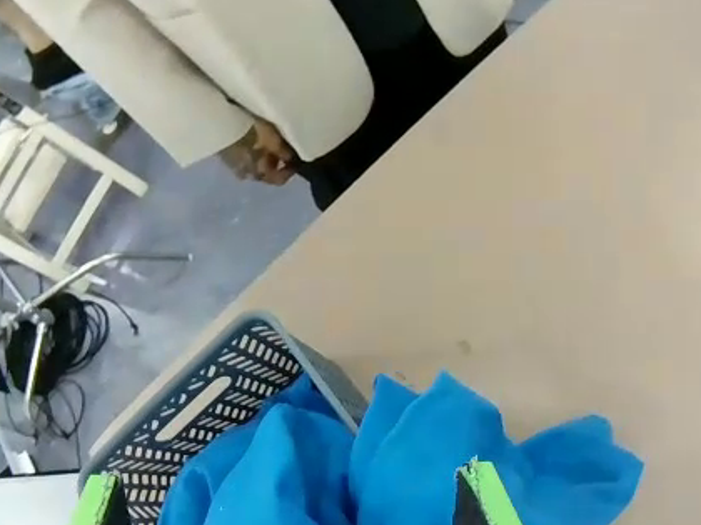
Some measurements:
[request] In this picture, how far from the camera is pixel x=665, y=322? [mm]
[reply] 429 mm.
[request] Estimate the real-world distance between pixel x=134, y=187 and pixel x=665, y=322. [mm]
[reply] 1697 mm.
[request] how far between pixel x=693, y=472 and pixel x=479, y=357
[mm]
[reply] 195 mm.
